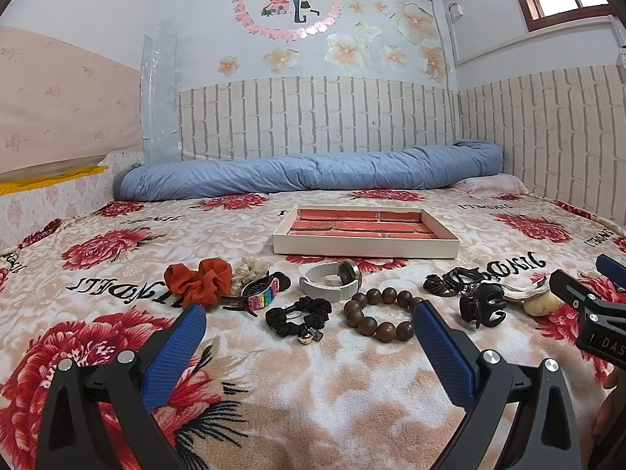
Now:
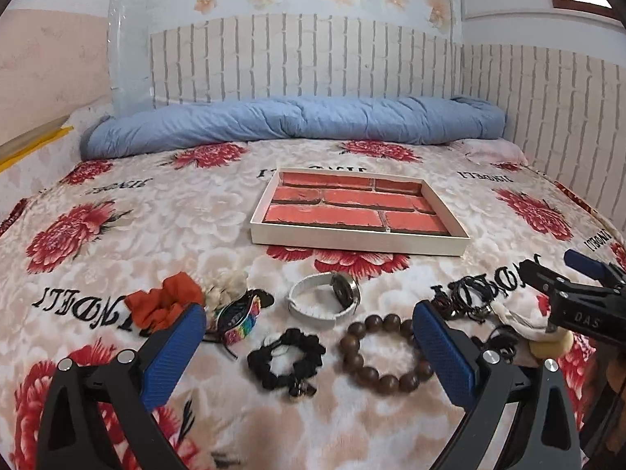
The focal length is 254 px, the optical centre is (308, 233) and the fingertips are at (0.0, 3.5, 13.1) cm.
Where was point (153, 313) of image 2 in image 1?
[190, 282]
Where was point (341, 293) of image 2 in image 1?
[346, 277]
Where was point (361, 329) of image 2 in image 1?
[363, 298]
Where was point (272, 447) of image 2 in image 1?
[280, 378]
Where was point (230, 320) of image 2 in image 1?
[253, 291]
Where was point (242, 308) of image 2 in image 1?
[264, 284]
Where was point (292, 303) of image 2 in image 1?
[305, 279]
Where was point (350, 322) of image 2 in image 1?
[353, 294]
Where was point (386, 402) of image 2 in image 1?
[386, 346]
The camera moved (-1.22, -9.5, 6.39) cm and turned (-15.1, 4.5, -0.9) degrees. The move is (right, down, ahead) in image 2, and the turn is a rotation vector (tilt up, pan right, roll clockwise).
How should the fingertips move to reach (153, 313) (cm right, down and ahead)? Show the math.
In image 1: (190, 282)
Lens distortion: too large to triangulate
Depth ≈ 20.5 cm
Right of the camera ≈ -15.1 cm
Down from the camera ≈ 7.9 cm
From the fingertips = (right, down, depth) − fingertips = (-15.1, 7.9, 20.5) − (0.0, 3.5, 13.1) = (-15.1, 4.4, 7.4) cm
Between the fingers? no
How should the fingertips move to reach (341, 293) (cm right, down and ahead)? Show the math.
In image 1: (346, 277)
Lens distortion: small
Corrected for the turn = (346, 277) rotated by (15.1, -4.5, 0.9) degrees = (325, 210)
Disparity in y = 210 − 293 = -83 px
Pixels from centre = 210 − 233 = -23 px
Depth = (focal length × move down − pixels from centre × move ahead) / disparity = (254 × (-9.5) − (-23) × 6.39) / (-83) = (-2413 − (-146.97)) / (-83) = -2266.03 / (-83) = 27.3 cm
Right of the camera ≈ 3.6 cm
Down from the camera ≈ 6.6 cm
From the fingertips = (right, down, depth) − fingertips = (3.6, 6.6, 27.3) − (0.0, 3.5, 13.1) = (3.6, 3.1, 14.2) cm
Between the fingers? no
